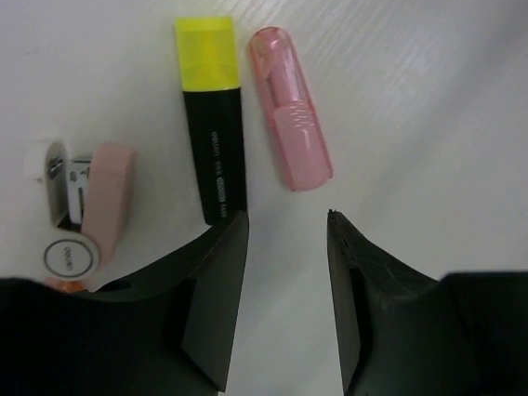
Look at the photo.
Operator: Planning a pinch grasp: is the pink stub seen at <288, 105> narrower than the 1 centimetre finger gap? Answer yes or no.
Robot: No.
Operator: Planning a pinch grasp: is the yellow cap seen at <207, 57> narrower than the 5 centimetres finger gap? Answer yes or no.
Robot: Yes.
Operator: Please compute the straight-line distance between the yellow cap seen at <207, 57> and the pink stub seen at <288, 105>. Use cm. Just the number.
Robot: 4.5
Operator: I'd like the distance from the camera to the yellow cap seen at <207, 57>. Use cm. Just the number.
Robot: 16.3
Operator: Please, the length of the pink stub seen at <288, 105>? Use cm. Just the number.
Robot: 8.4
